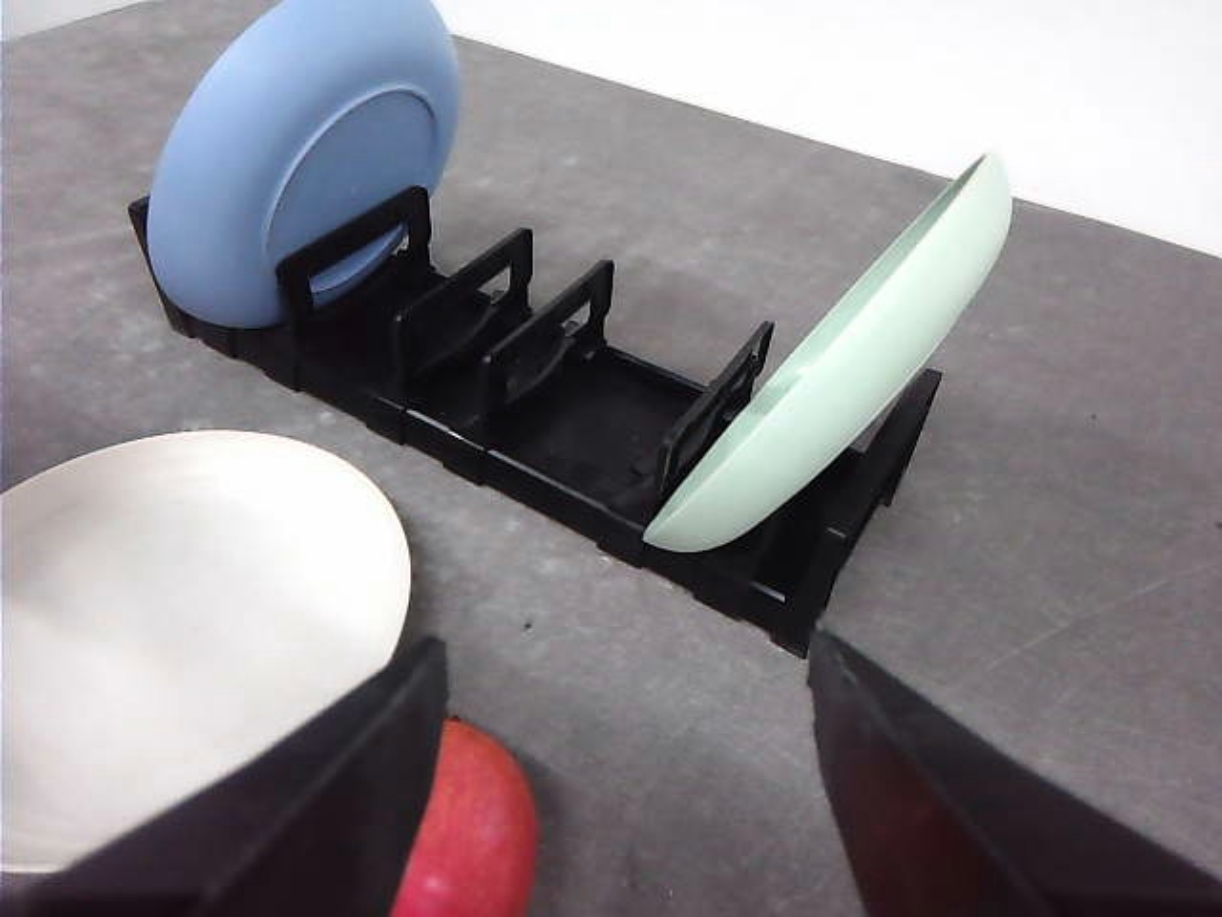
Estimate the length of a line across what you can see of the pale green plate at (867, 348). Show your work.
Actual span ≈ 16.3 cm
Edges: (686, 551), (1007, 190)
Span in pixels = √((1007 - 686)² + (551 - 190)²) = 483 px
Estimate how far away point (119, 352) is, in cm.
48.5
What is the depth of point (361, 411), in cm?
45.1
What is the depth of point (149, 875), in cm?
6.9
